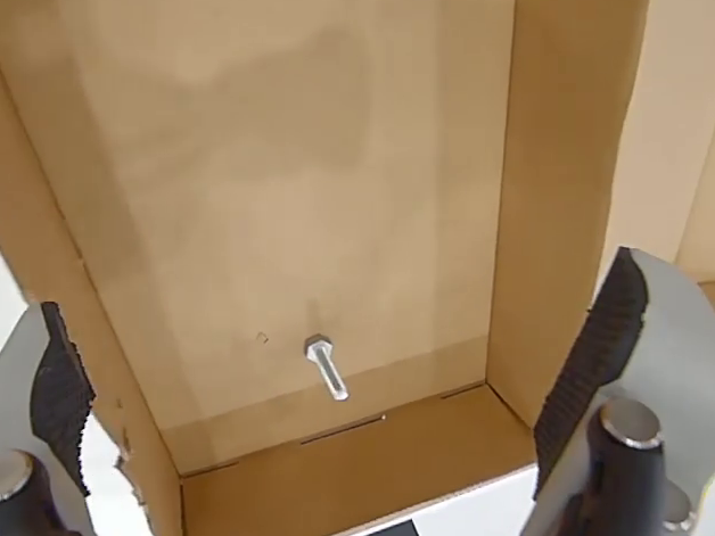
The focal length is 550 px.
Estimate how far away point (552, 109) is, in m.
0.23
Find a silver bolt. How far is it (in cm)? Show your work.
Position in the image: (323, 365)
Edge pixels: (314, 336), (334, 399)
Size in the image = sqrt((334 - 314)^2 + (399 - 336)^2) = 66 px
Real size: about 3.4 cm
Distance from the camera = focal length * real size / size in the image = 550 * 3.4 / 66 = 28.3 cm
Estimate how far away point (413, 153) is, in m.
0.25
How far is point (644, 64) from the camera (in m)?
0.19
